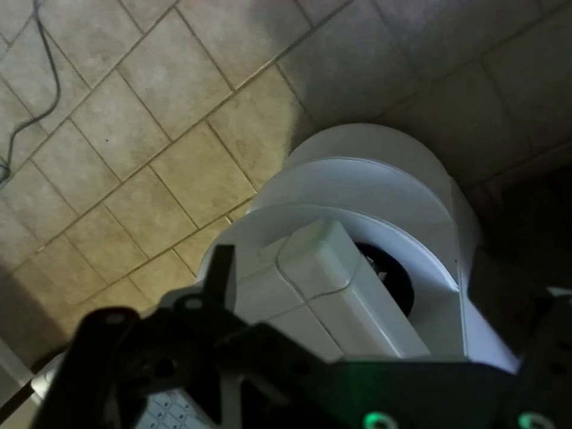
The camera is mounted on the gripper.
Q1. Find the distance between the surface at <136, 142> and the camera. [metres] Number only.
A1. 1.623

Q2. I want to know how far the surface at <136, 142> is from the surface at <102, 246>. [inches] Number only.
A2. 22.6

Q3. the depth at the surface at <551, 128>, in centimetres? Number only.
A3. 117.2

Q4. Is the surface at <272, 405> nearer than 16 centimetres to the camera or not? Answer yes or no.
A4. Yes

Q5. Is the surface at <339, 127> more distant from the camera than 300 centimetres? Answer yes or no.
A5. No

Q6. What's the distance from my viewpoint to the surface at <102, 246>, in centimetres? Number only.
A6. 192.3

